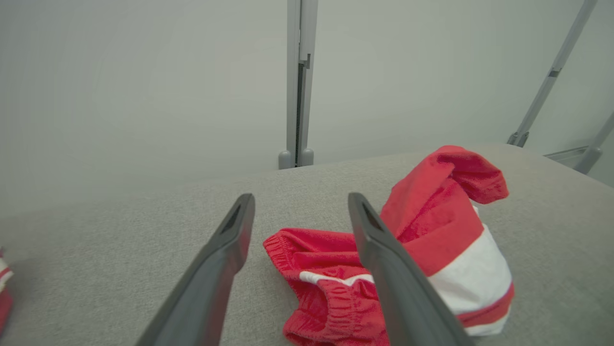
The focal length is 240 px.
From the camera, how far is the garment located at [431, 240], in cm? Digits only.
17.5
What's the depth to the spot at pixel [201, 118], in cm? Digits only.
59.2
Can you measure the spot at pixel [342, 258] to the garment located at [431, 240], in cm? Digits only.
6.8
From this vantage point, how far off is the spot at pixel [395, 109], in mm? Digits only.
774
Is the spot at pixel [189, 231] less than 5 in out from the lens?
no
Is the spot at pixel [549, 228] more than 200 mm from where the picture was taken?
yes
